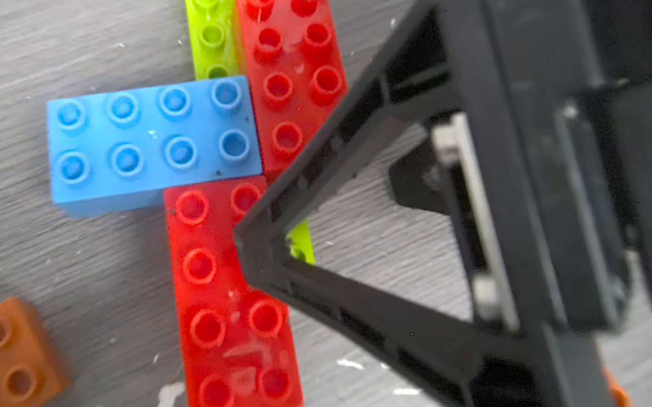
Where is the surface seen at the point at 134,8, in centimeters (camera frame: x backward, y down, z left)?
(-18.5, -7.7, 8.1)

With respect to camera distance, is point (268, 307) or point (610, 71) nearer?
point (610, 71)

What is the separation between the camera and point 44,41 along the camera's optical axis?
17.0 centimetres

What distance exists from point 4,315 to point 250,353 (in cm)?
7.5

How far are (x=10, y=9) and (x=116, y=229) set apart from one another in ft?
0.323

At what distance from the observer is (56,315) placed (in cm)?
14.9

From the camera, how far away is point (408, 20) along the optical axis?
0.075m

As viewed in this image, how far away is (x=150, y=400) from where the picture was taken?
0.502 ft

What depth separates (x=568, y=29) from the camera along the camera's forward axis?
0.219 ft

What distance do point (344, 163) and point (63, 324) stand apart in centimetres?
11.8

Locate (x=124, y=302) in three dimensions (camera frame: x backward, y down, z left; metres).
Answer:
(-0.157, 0.033, 0.072)

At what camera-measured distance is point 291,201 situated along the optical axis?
0.110m

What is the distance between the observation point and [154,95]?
0.457 feet

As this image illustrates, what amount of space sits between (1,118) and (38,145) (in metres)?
0.018

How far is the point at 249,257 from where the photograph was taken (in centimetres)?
12.5

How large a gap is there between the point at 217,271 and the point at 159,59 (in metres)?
0.096

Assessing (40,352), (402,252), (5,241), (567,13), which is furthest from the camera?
(402,252)

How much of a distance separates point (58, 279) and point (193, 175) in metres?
0.065

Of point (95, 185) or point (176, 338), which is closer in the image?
point (95, 185)

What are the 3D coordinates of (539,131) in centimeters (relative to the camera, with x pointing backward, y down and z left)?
(-6.7, -0.9, -2.6)

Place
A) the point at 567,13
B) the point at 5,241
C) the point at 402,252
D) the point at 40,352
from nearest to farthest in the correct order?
the point at 567,13 < the point at 40,352 < the point at 5,241 < the point at 402,252

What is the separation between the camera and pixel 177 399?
15.6cm

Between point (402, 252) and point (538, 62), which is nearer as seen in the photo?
point (538, 62)
